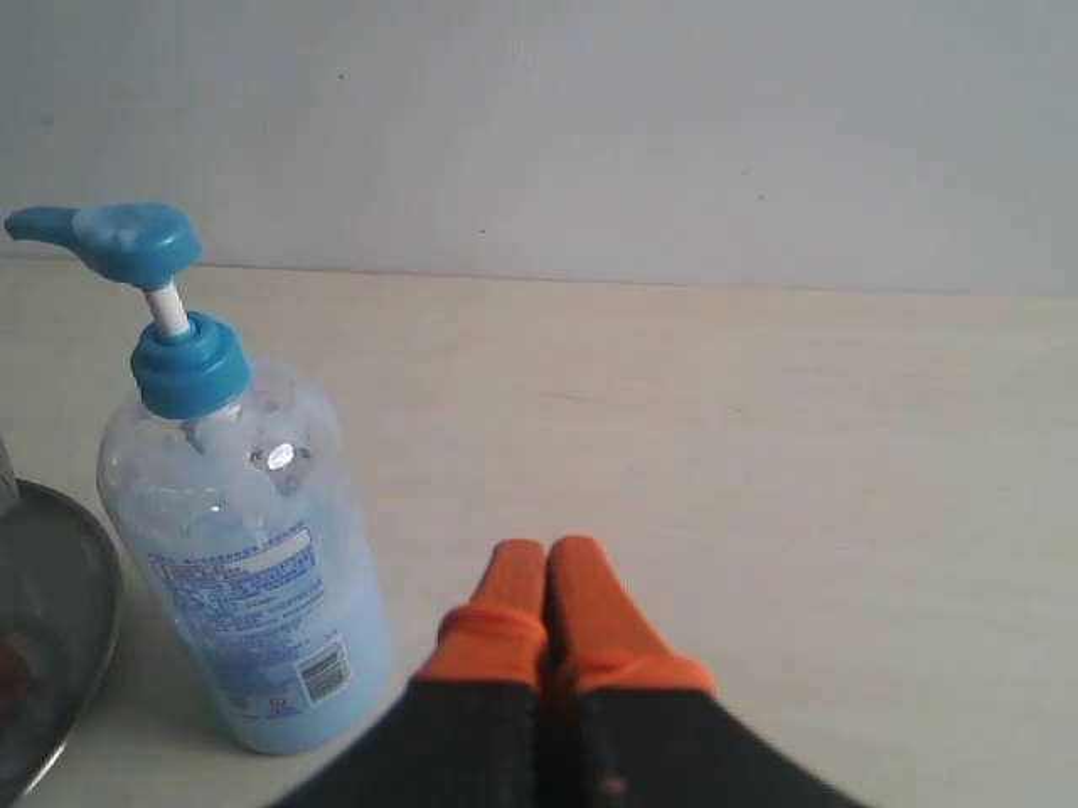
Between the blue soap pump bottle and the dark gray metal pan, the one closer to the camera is the blue soap pump bottle.
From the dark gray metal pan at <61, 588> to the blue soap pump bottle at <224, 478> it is 23.5 centimeters.
